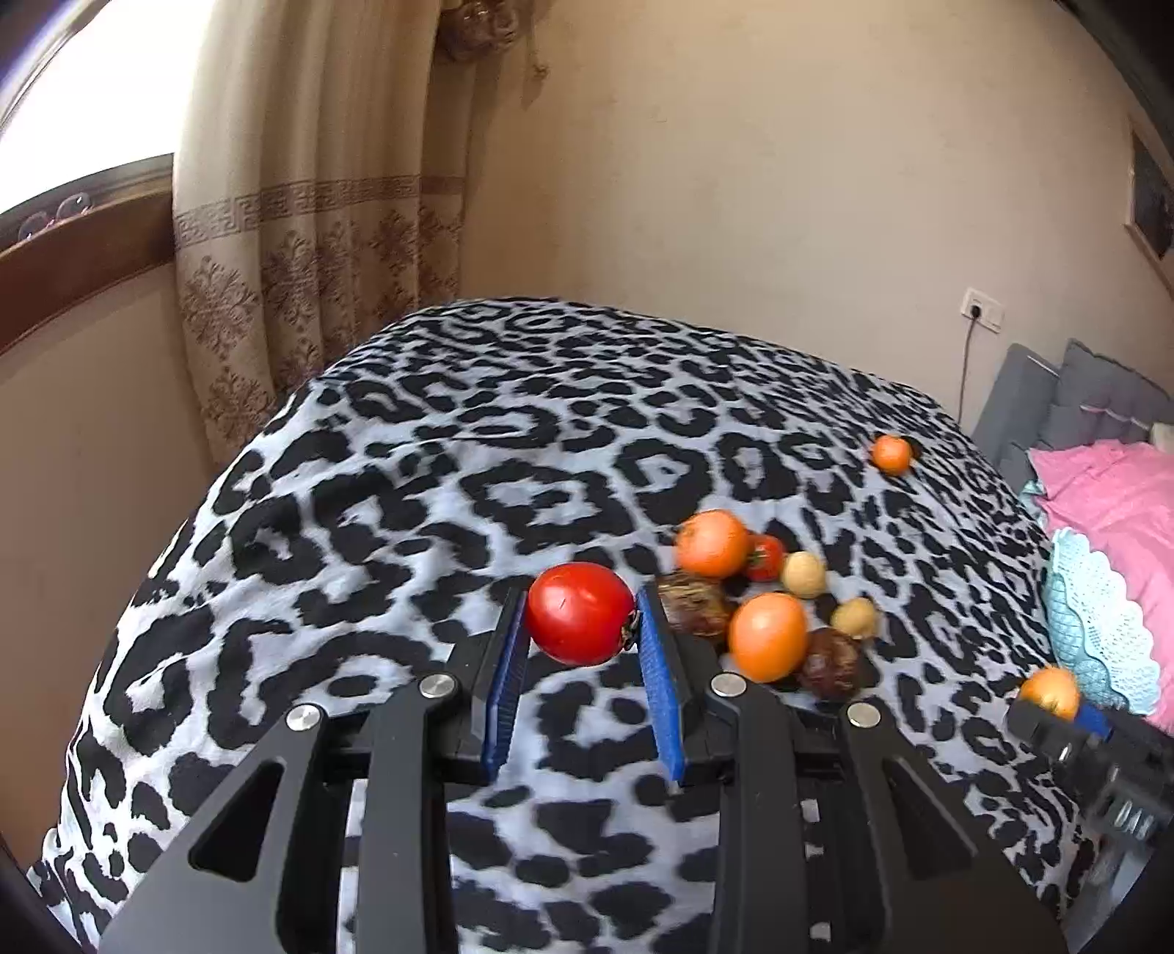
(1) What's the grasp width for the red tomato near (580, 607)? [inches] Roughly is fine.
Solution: 1 in.
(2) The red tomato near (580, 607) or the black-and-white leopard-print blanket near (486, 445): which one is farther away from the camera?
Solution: The black-and-white leopard-print blanket.
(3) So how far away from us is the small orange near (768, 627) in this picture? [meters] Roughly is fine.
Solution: 0.18 m.
